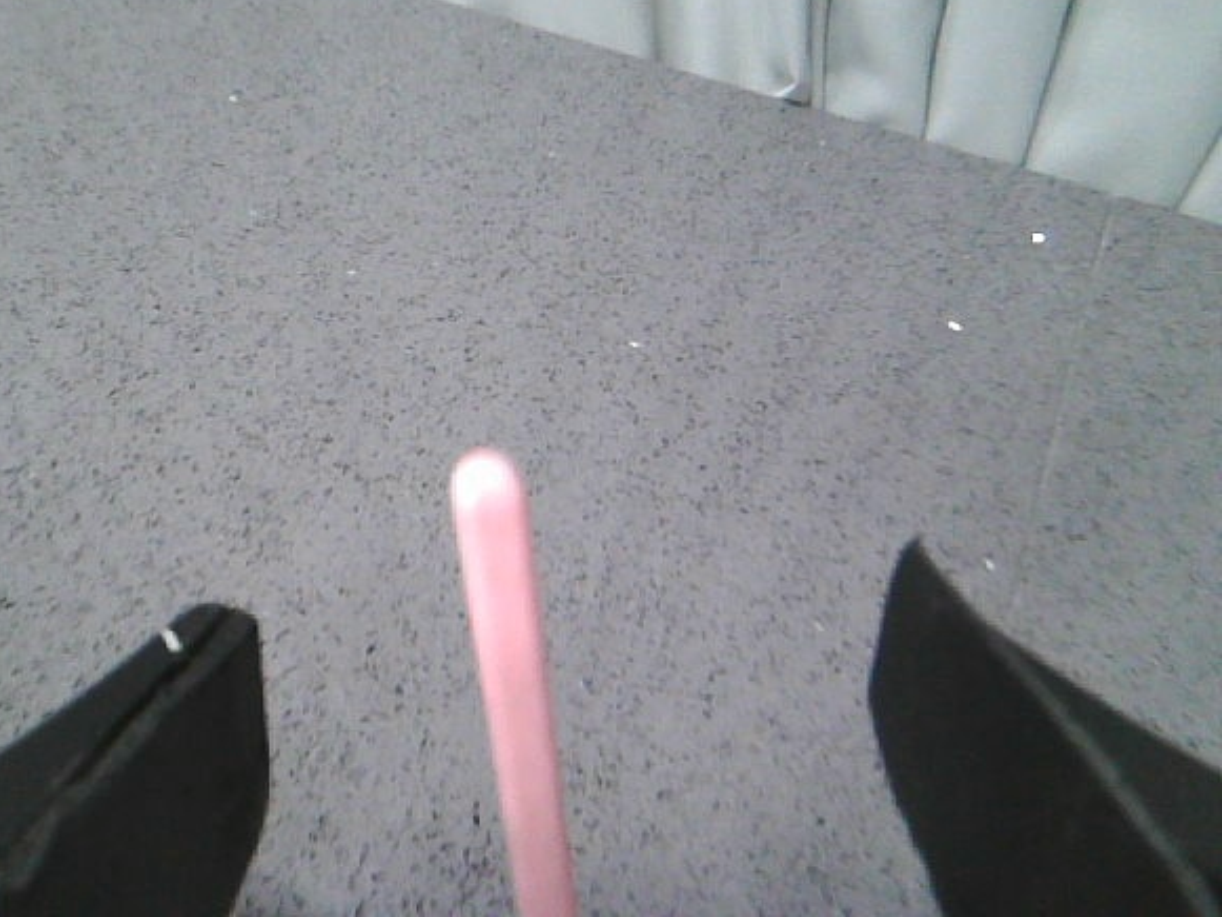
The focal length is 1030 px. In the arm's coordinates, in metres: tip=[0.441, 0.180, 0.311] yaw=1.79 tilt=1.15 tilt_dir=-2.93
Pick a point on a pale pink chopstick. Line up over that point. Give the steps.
Pale pink chopstick: pixel (507, 642)
Spot straight below the gripper: (568, 672)
Offset right in the picture: about -0.006 m
Offset up in the picture: about -0.001 m
Picture right, in the arm's axes = (cos(yaw), sin(yaw)) = (cos(1.79), sin(1.79)) = (-0.217, 0.976)
Picture up, in the arm's axes = (-sin(yaw), cos(yaw)) = (-0.976, -0.217)
Move = offset right * picture right + offset up * picture up = -0.006 * (-0.217, 0.976) + (-0.001) * (-0.976, -0.217) = (0.002, -0.006) m
New position = tip + move = (0.441, 0.180) + (0.002, -0.006) = (0.443, 0.174) m
Distance to move = sqrt(0.002^2 + (-0.006)^2) = 0.006 m
Lined up to begin with (within 0.02 m)? 0.006 < 0.02, so yes
